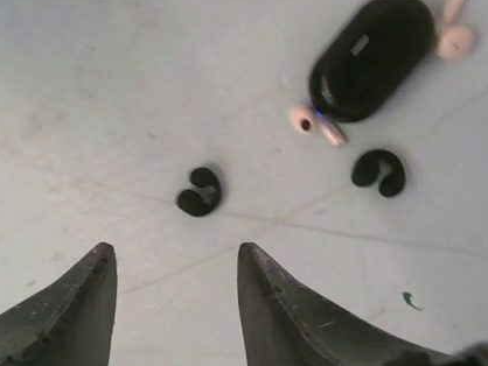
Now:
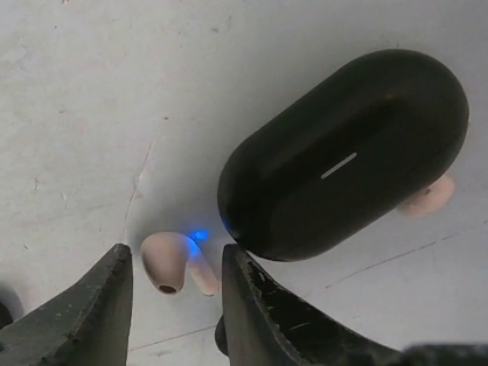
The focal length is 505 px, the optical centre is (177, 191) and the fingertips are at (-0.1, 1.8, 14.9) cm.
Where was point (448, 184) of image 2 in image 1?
[469, 33]
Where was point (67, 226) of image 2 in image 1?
[248, 116]
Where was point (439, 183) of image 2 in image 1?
[457, 35]
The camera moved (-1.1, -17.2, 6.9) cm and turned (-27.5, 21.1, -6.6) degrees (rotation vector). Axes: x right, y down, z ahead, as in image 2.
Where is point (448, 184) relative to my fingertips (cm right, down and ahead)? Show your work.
Match in image 1: (469, 33)
Lens distortion: small
With the camera's turn undone = (469, 33) rotated by (27.5, -21.1, 6.6) degrees = (333, -219)
Disparity in y = -219 - 184 = -403 px
Pixels from centre = -219 - 191 = -410 px
Depth = (focal length * move down - pixels from centre * move ahead) / disparity = (505 * (-17.2) - (-410) * 6.9) / (-403) = (-8686 - (-2829)) / (-403) = -5857 / (-403) = 14.5 cm
Right of the camera = (x - centre x) * depth / focal length = (448 - 177) * 14.5 / 505 = 7.8 cm
Down from the camera = (y - centre y) * depth / focal length = (184 - 191) * 14.5 / 505 = -0.2 cm
From the fingertips = (right, down, depth) - fingertips = (7.8, -0.2, 14.5) - (-0.1, 1.8, 14.9) = (7.9, -2.0, -0.4) cm
If I closed now, would that point be between the fingertips? no
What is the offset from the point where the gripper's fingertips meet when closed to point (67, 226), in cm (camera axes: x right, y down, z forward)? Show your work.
Match in image 1: (248, 116)
Lens distortion: small
With the camera's turn undone = (248, 116) rotated by (27.5, -21.1, 6.6) degrees = (78, -182)
Disparity in y = -182 - 226 = -408 px
Pixels from centre = -182 - 191 = -373 px
Depth = (focal length * move down - pixels from centre * move ahead) / disparity = (505 * (-17.2) - (-373) * 6.9) / (-408) = (-8686 - (-2573.7)) / (-408) = -6112.3 / (-408) = 15.0 cm
Right of the camera = (x - centre x) * depth / focal length = (67 - 177) * 15.0 / 505 = -3.3 cm
Down from the camera = (y - centre y) * depth / focal length = (226 - 191) * 15.0 / 505 = 1.0 cm
From the fingertips = (right, down, depth) - fingertips = (-3.3, 1.0, 15.0) - (-0.1, 1.8, 14.9) = (-3.2, -0.8, 0.1) cm
If I closed now, would that point be between the fingertips? maybe
